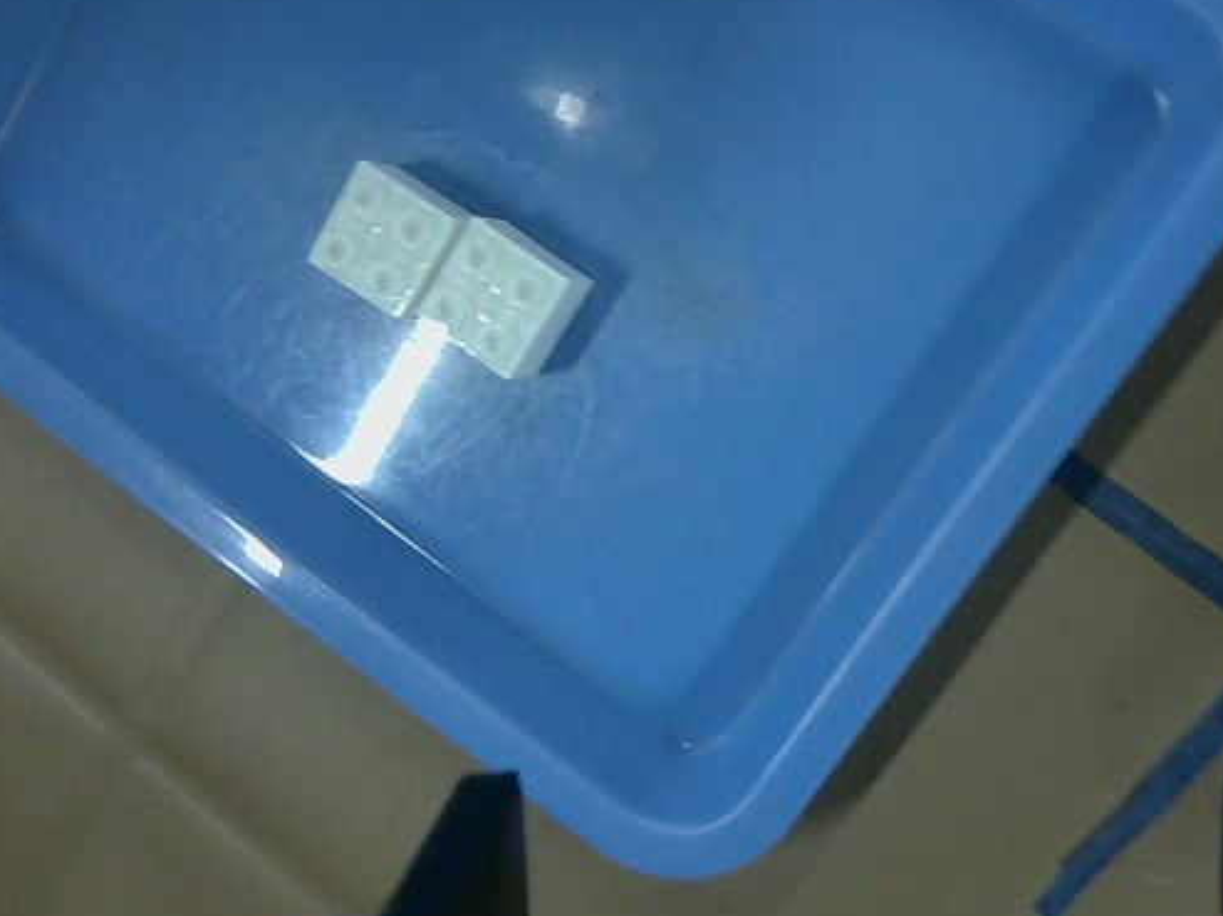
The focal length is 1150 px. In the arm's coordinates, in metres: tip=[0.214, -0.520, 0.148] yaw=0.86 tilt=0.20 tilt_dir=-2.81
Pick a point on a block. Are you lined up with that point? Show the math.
Block: at (389, 231)
Where the gripper would land: (918, 609)
Error right in the image: about -0.139 m
Error up in the image: about 0.098 m
Image right, in the arm's axes = (cos(yaw), sin(yaw)) = (cos(0.86), sin(0.86)) = (0.652, 0.758)
Image up, in the arm's axes = (-sin(yaw), cos(yaw)) = (-0.758, 0.652)
Move = error right * image right + error up * image up = -0.139 * (0.652, 0.758) + 0.098 * (-0.758, 0.652) = (-0.165, -0.041) m
New position = tip + move = (0.214, -0.520) + (-0.165, -0.041) = (0.049, -0.561) m
Length of the move = sqrt((-0.165)^2 + (-0.041)^2) = 0.170 m
Lined up (within 0.02 m)? 0.170 >= 0.02, so no
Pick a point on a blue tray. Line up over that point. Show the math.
Blue tray: at (890, 120)
Where the gripper would land: (918, 609)
Error right in the image: about -0.007 m
Error up in the image: about 0.123 m
Image right, in the arm's axes = (cos(yaw), sin(yaw)) = (cos(0.86), sin(0.86)) = (0.652, 0.758)
Image up, in the arm's axes = (-sin(yaw), cos(yaw)) = (-0.758, 0.652)
Move = error right * image right + error up * image up = -0.007 * (0.652, 0.758) + 0.123 * (-0.758, 0.652) = (-0.098, 0.075) m
New position = tip + move = (0.214, -0.520) + (-0.098, 0.075) = (0.116, -0.445) m
Length of the move = sqrt((-0.098)^2 + 0.075^2) = 0.123 m
Lined up before moving (within 0.02 m)? 0.123 >= 0.02, so no
